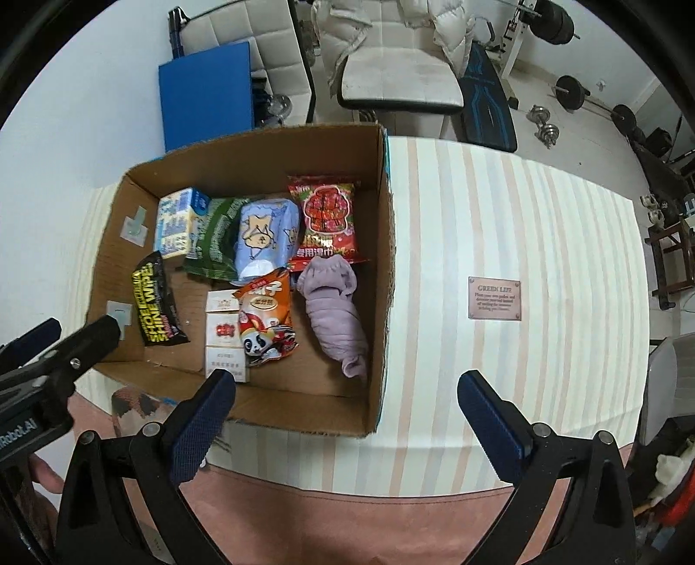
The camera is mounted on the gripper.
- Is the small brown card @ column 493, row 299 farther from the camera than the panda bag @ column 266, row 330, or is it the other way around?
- the small brown card
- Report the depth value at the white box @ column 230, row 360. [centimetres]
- about 26.8 centimetres
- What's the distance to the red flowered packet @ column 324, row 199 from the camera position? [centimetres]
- about 26.4 centimetres
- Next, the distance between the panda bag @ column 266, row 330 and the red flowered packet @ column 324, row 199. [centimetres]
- about 14.2 centimetres
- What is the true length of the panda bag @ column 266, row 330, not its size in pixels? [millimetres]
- about 78 millimetres
